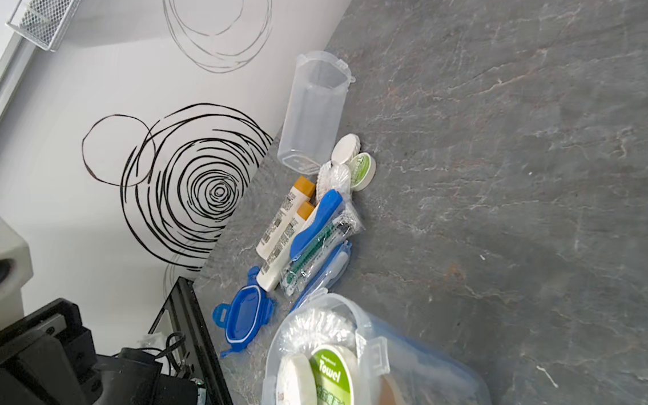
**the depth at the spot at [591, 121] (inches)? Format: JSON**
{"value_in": 11.4}

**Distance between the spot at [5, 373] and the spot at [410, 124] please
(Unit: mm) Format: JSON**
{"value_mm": 401}

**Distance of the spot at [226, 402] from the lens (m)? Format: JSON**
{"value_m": 0.478}

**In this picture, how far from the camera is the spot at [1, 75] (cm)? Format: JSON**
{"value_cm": 55.5}

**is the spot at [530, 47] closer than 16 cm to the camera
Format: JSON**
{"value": false}

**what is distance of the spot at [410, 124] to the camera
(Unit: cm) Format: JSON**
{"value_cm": 44.3}

